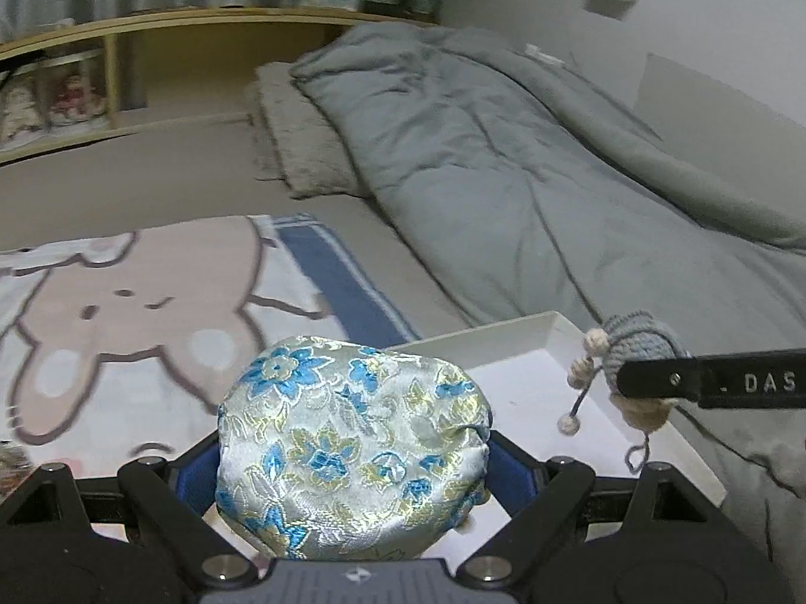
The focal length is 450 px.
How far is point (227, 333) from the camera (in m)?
0.45
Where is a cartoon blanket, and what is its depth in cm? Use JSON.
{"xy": [97, 354], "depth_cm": 40.1}
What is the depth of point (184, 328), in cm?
44.4
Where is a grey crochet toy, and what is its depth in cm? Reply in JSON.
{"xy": [625, 338], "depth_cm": 19.3}
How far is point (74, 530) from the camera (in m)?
0.06
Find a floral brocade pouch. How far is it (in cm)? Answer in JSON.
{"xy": [356, 454], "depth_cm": 12.1}
